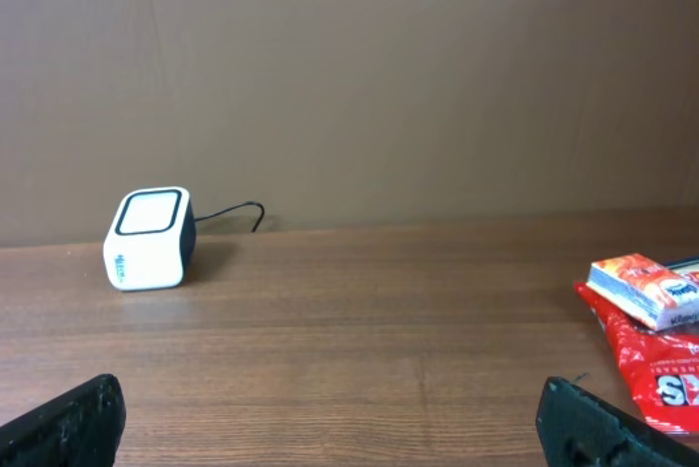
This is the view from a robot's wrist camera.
Does the red bag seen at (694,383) appear on the right-hand side relative to the gripper?
Options: No | Yes
Answer: Yes
Is the small orange box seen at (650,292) on the gripper's right or left side?
Options: right | left
Answer: right
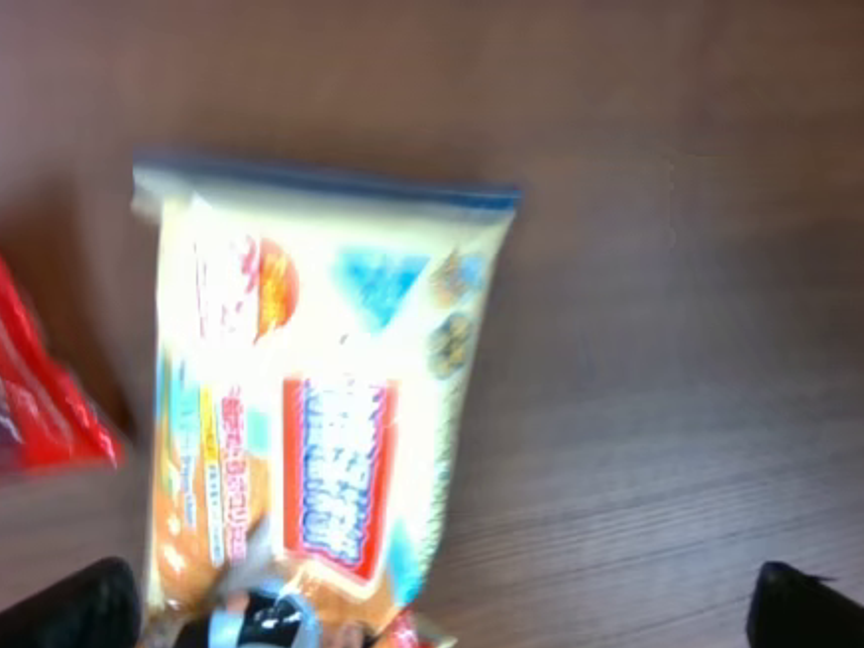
Does the snack bag seen at (320,436) appear on the right-hand side relative to the gripper?
Options: No | Yes
Answer: No
